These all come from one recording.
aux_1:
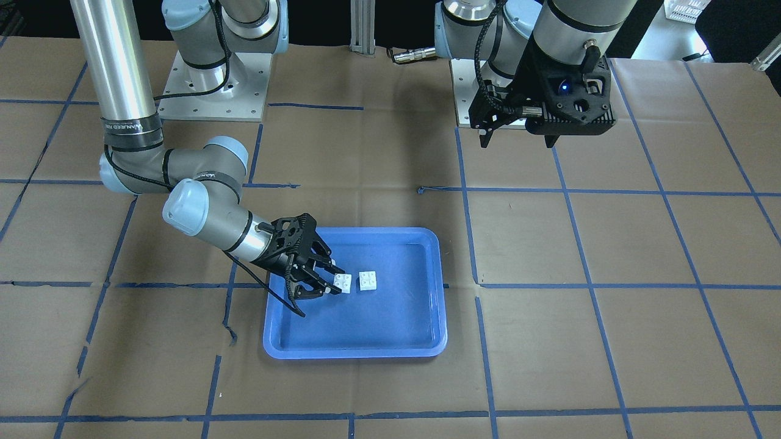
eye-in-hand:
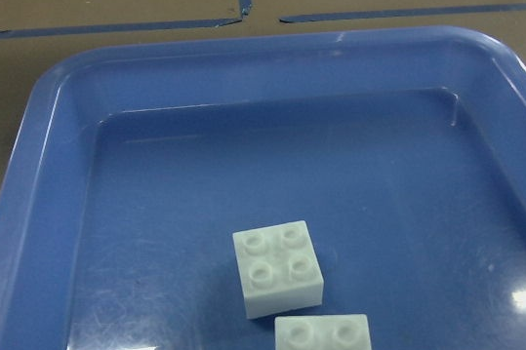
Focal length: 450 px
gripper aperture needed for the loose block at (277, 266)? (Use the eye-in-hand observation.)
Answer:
3.2 centimetres
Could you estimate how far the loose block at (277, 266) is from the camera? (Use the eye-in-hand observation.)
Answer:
18.2 centimetres
